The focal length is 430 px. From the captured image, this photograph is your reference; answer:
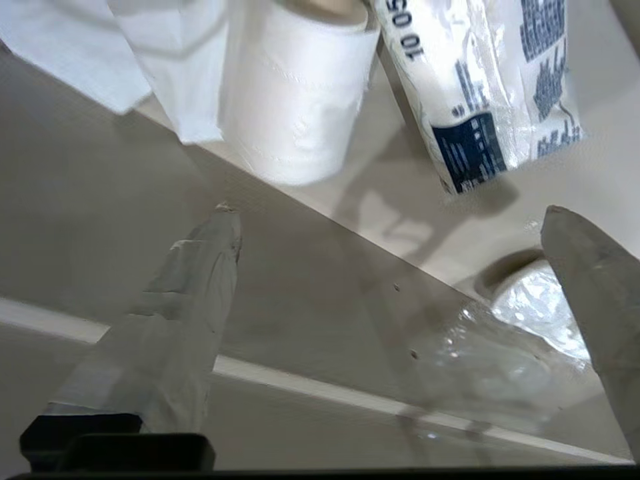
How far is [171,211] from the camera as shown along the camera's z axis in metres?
0.251

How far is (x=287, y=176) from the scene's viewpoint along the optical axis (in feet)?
0.864

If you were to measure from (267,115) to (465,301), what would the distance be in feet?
1.034

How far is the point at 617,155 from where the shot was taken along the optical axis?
337 millimetres

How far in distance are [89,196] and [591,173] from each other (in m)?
0.369

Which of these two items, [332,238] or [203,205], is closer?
[203,205]

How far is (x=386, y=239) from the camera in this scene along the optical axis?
0.390m

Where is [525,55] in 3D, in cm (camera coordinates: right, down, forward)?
(11.1, -10.0, 22.6)

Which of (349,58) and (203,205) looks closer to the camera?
(349,58)

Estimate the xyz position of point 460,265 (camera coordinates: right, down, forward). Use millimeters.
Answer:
(142, 26, 426)

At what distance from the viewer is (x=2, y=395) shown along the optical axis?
0.163m

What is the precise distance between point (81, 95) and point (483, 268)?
0.369 metres

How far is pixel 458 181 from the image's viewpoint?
289mm

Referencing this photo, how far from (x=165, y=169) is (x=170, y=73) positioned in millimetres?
56

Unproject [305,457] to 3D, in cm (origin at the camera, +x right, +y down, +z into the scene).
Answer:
(-0.7, 11.4, 22.4)

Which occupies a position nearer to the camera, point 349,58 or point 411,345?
point 349,58

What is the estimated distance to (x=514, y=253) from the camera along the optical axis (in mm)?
418

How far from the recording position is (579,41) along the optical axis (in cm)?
26.7

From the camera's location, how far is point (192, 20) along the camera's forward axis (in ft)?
0.717

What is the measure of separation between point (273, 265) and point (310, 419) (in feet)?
0.319

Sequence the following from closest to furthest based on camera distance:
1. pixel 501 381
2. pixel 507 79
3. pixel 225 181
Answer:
1. pixel 507 79
2. pixel 225 181
3. pixel 501 381

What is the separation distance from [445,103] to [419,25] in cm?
4.6

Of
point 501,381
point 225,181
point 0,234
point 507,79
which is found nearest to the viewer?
point 0,234
